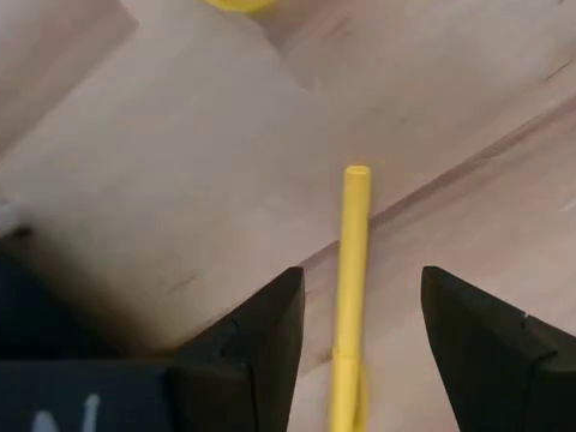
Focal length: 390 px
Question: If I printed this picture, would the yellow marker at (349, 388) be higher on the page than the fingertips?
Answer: No

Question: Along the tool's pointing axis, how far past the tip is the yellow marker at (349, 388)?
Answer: Approx. 1.5 inches

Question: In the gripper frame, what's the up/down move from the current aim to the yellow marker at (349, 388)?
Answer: Down 2.8 inches

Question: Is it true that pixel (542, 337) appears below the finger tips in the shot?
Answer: Yes

